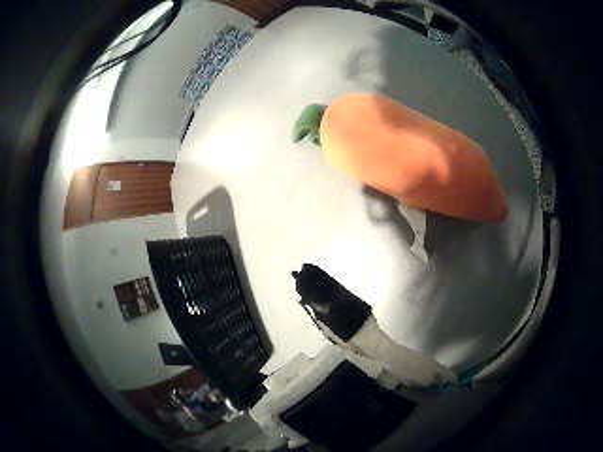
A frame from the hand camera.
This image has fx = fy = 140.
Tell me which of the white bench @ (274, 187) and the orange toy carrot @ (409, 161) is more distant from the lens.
the white bench
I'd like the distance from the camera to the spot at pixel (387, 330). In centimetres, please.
approximately 11.3 cm
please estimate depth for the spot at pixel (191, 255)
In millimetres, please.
approximately 178 mm
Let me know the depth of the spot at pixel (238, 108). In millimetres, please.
approximately 199 mm
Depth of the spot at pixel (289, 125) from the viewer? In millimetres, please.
approximately 150 mm
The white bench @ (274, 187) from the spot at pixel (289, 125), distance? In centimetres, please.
approximately 7.9 cm
